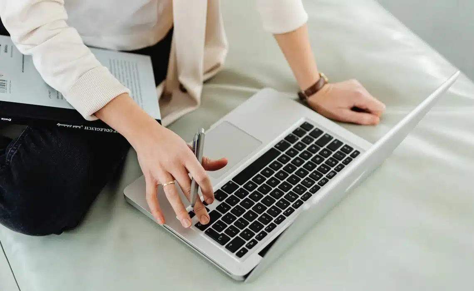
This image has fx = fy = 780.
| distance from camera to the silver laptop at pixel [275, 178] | 39.0in |
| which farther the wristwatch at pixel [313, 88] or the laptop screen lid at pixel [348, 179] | The wristwatch |
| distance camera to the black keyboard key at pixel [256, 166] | 39.5in |
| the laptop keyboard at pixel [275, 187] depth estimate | 38.6in |
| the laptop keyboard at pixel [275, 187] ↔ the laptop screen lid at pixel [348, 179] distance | 4.2in |
